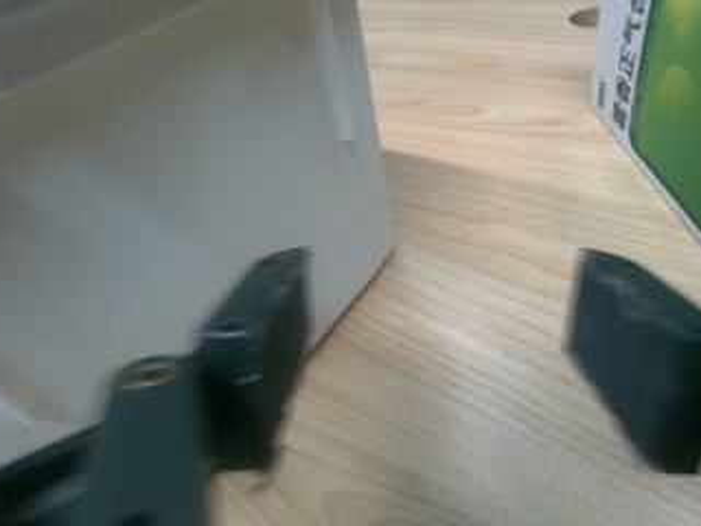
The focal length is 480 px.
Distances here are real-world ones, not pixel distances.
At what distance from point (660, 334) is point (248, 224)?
99 millimetres

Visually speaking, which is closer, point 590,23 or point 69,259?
point 69,259

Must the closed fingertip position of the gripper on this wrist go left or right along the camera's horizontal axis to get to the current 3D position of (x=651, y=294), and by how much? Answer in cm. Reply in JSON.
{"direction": "right", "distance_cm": 3.0}

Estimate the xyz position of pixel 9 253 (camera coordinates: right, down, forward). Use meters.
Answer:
(-0.058, -0.002, 0.086)

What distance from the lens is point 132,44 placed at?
0.095 metres

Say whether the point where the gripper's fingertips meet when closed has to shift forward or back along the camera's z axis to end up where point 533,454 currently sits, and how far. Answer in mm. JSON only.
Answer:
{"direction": "forward", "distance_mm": 22}

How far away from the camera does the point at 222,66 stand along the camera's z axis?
11.1cm

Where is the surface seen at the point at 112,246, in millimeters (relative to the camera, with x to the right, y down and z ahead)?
(-48, -3, 101)

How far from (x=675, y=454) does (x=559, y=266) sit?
120 millimetres

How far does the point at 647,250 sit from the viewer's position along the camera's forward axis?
0.176 metres

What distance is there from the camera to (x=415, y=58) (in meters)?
0.361

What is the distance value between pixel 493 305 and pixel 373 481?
0.076 meters

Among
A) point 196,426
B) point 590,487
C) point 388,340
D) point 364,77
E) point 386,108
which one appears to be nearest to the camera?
point 196,426

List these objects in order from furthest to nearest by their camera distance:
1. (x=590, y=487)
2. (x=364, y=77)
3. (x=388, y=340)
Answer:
(x=388, y=340) → (x=364, y=77) → (x=590, y=487)

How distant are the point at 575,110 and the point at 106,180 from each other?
25.1 cm

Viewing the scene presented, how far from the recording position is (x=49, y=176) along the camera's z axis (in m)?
0.088

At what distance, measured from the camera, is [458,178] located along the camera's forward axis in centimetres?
23.7

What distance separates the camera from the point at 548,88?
285mm

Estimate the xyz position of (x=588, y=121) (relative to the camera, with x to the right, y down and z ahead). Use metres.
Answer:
(0.130, -0.078, 0.249)

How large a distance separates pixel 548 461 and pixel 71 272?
0.127 metres

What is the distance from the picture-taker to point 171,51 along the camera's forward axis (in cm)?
10.1

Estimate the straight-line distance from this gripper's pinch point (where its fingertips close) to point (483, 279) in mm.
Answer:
81

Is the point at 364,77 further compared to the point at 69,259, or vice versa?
the point at 364,77

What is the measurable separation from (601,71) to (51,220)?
250 mm

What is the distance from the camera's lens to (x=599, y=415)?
13.6 cm

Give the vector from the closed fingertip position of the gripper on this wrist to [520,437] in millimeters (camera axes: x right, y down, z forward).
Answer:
(31, 45, 26)

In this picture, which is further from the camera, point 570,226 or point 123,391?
point 570,226
